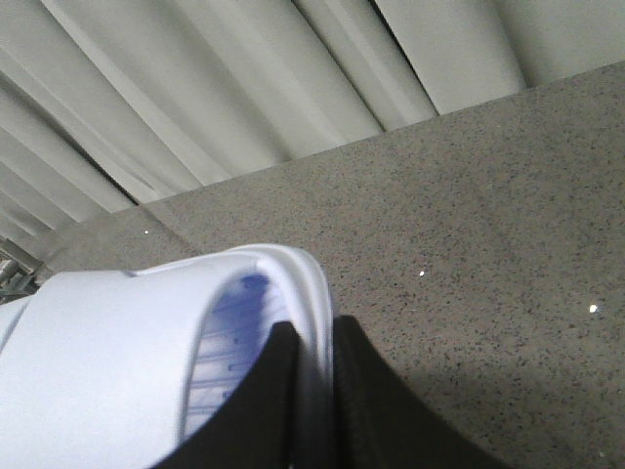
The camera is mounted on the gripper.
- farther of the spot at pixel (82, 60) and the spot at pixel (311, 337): spot at pixel (82, 60)
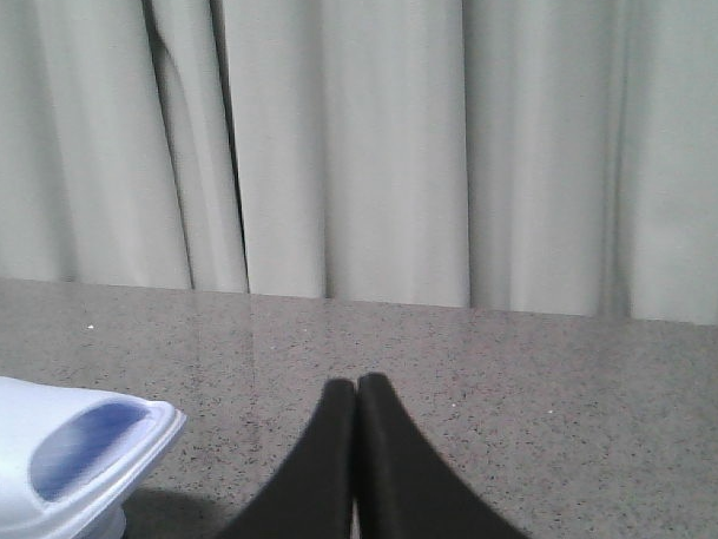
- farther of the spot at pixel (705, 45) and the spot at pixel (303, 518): spot at pixel (705, 45)
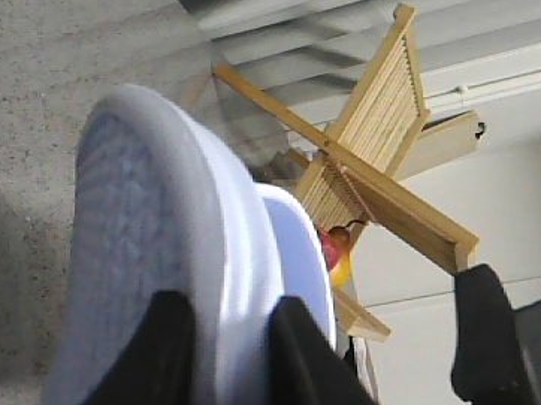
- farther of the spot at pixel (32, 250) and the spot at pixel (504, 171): spot at pixel (504, 171)
